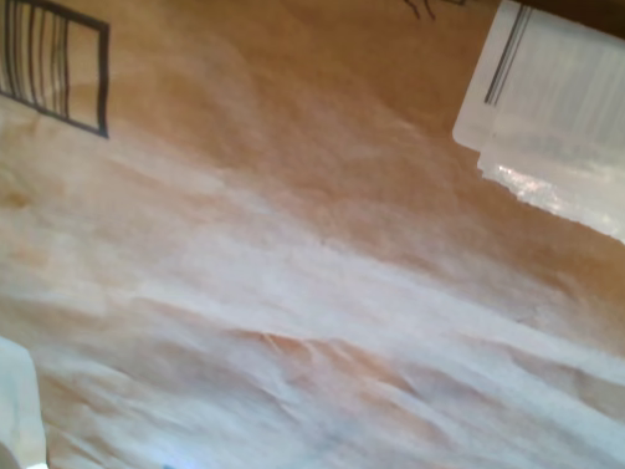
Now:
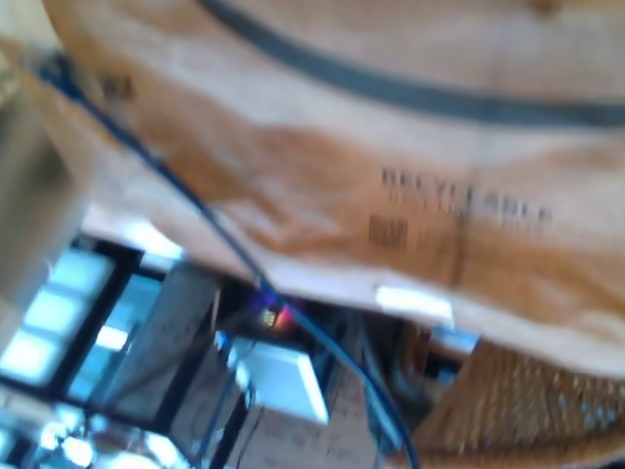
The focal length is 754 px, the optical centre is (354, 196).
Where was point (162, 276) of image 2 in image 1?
out of view
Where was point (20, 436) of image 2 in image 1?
out of view
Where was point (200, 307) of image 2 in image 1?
out of view
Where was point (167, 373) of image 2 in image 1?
out of view
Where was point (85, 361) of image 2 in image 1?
out of view
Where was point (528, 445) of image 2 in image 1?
out of view
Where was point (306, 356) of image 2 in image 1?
out of view
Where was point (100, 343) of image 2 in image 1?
out of view
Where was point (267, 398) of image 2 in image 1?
out of view
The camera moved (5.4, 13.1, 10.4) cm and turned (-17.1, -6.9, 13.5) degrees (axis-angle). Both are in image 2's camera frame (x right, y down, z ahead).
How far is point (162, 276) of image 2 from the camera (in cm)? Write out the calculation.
In image 1: out of view, so can't triangulate
Estimated depth ≈ 212.1 cm
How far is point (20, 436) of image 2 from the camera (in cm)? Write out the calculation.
In image 1: out of view, so can't triangulate
Estimated depth ≈ 227.6 cm
